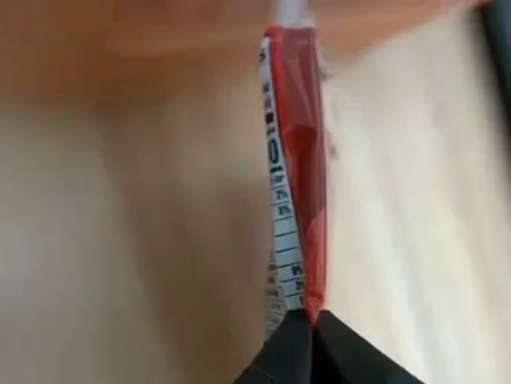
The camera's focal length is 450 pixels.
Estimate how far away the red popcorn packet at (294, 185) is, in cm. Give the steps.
Actual span ~ 6.9 cm
Edges: (291, 27), (298, 308)
Span in pixels = sqrt((298 - 291)**2 + (308 - 27)**2) = 281 px
Distance from the camera = focal length * actual span / span in pixels = 450 * 6.9 / 281 = 11.0 cm
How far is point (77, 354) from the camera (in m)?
0.158
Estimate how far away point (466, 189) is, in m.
0.295
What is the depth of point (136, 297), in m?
0.172
